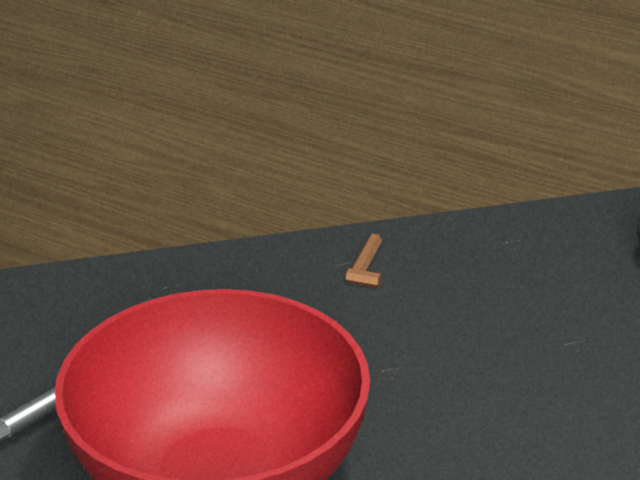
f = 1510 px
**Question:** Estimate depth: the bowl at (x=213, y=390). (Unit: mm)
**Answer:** approximately 666 mm

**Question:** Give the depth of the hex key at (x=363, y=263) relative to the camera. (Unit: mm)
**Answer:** approximately 758 mm

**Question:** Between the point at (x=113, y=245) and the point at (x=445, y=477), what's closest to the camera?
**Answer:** the point at (x=445, y=477)

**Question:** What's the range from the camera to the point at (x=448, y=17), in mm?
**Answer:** approximately 3894 mm

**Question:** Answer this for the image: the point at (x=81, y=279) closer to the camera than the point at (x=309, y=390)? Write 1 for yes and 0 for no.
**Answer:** 0

